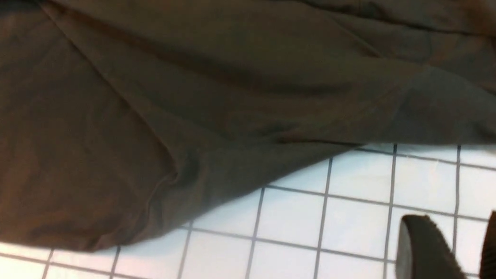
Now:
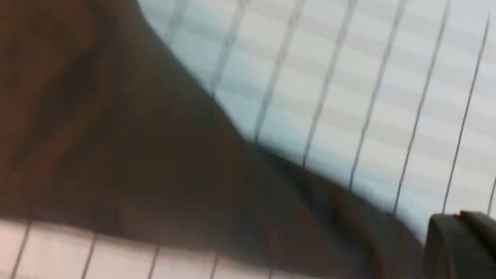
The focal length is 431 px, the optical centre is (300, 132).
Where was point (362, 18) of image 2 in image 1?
out of view
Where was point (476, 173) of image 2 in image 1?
out of view
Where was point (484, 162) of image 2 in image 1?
out of view
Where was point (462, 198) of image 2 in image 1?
out of view
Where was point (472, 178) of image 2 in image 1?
out of view
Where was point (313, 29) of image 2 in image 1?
out of view
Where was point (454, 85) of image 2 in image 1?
out of view
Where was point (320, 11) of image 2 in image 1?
out of view
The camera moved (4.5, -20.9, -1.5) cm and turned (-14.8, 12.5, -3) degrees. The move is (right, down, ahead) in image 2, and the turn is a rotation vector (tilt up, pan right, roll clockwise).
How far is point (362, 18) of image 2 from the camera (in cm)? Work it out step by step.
Match in image 1: out of view, so can't triangulate
Depth by eye ≈ 37.5 cm
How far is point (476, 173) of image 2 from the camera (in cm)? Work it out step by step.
Match in image 1: out of view, so can't triangulate
Depth by eye ≈ 38.3 cm
